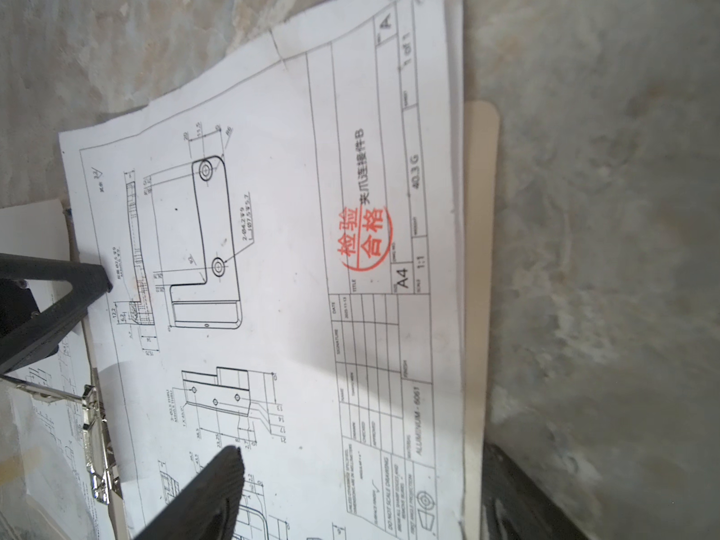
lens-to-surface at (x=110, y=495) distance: 22.7 cm.
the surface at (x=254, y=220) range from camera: 13.0 cm.
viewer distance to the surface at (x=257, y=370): 13.8 cm.
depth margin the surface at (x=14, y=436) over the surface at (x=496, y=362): 25.5 cm.
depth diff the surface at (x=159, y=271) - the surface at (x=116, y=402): -4.0 cm.
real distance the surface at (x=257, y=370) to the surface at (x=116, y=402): 15.0 cm.
